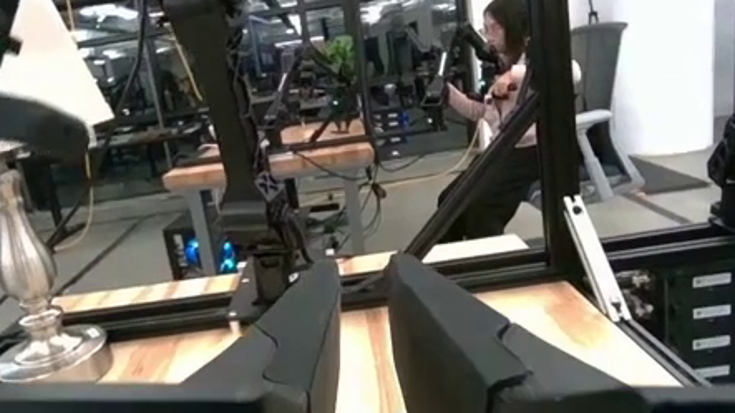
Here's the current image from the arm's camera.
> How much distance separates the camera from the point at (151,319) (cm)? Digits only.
68.7
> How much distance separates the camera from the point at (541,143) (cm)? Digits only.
64.6
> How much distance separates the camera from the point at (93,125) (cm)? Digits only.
52.5
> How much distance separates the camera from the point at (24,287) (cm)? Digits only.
55.3
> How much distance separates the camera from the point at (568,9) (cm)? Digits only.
61.7
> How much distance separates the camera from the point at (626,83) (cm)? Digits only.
406.6
